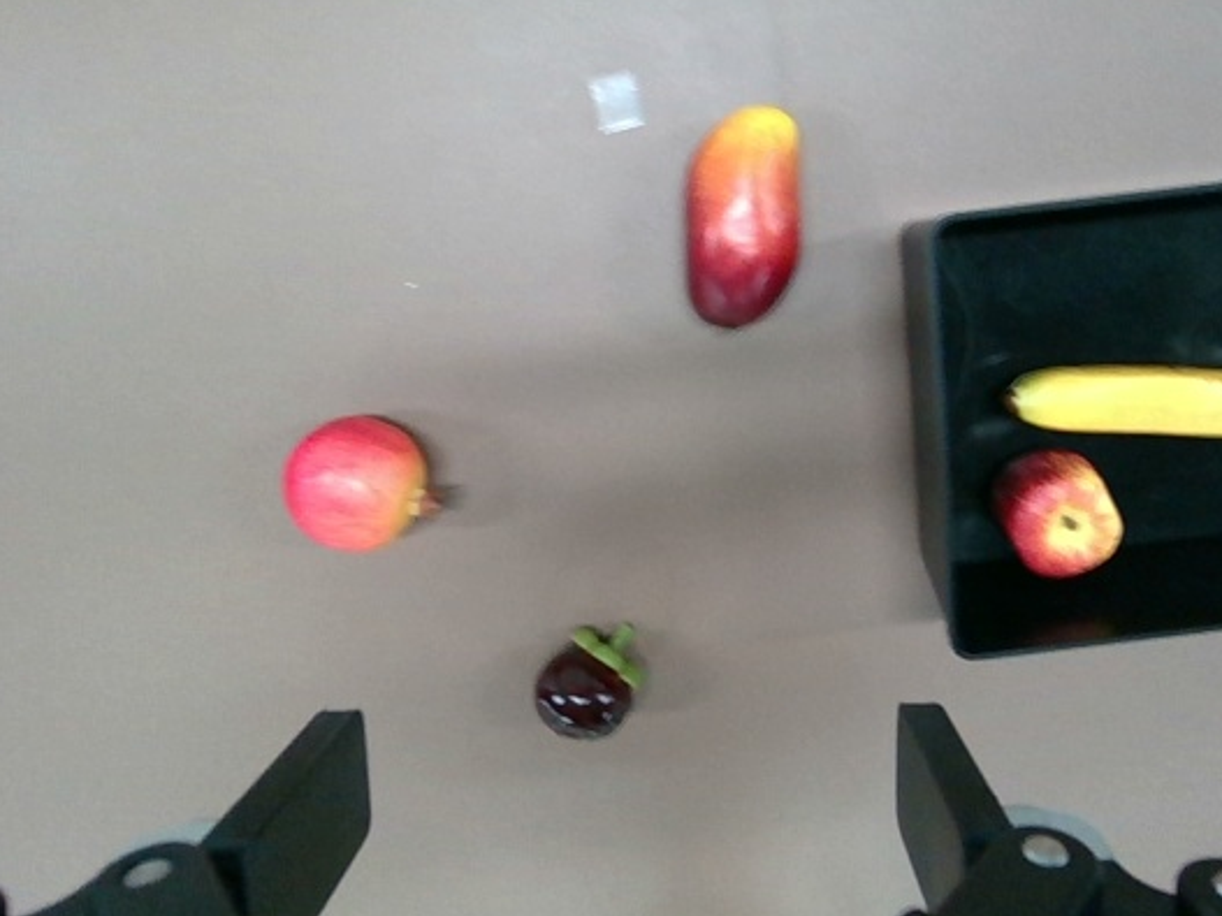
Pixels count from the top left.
1. To pick up the apple, how wide is it across?
about 0.063 m
2. Estimate the camera's range to the box.
about 0.538 m
3. How far is the box at [1151, 260] to the banana at [1197, 402]?
about 0.089 m
